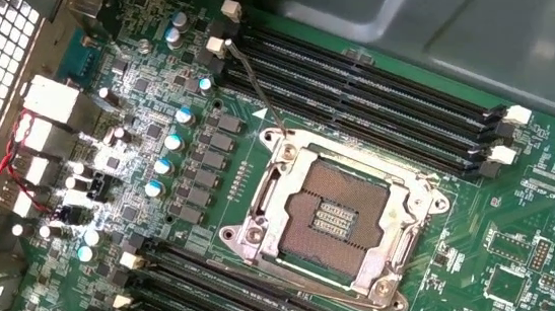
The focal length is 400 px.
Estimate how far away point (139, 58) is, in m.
0.221
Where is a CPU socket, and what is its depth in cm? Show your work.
Pixel: (340, 212)
Opposite edges: (258, 189), (411, 251)
Apparent span = √((411 − 258)² + (251 − 189)²) = 165 px
Real span ≈ 8.3 cm
Depth = focal length × real span / apparent span = 400 × 8.3 / 165 = 20.1 cm
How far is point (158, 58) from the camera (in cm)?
22.0
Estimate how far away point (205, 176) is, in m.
0.208
